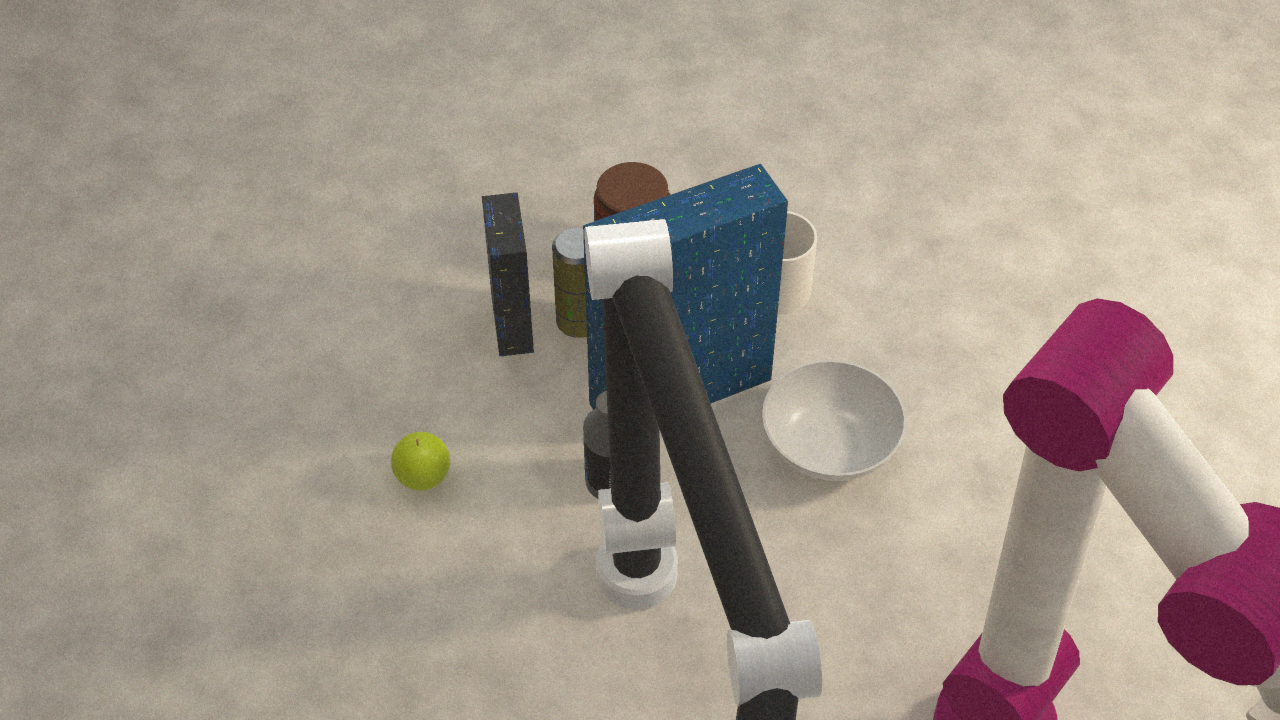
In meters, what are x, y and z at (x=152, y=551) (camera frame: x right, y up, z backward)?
(-0.504, -0.198, -1.861)

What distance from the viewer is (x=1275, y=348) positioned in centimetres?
203.1

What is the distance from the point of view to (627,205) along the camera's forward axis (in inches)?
78.38

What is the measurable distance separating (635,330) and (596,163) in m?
0.73

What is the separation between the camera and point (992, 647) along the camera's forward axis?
5.175 feet

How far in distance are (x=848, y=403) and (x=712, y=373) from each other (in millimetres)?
156

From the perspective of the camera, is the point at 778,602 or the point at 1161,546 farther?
the point at 778,602

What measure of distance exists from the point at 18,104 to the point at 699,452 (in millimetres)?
1212

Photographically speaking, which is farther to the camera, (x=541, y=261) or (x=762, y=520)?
(x=541, y=261)

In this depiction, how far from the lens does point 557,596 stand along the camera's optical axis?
1.83 meters

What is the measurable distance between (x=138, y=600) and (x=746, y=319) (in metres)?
0.69

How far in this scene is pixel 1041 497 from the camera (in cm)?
138.9

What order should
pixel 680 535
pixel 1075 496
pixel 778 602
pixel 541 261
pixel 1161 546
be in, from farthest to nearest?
1. pixel 541 261
2. pixel 680 535
3. pixel 778 602
4. pixel 1075 496
5. pixel 1161 546

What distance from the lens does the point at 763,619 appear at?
4.832 feet

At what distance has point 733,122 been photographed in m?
2.26

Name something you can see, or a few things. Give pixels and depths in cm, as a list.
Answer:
- box [508,273]: 191.4 cm
- bowl [834,419]: 196.3 cm

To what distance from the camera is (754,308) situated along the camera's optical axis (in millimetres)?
1884

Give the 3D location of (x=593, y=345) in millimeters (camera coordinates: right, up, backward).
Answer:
(-48, 15, -1877)
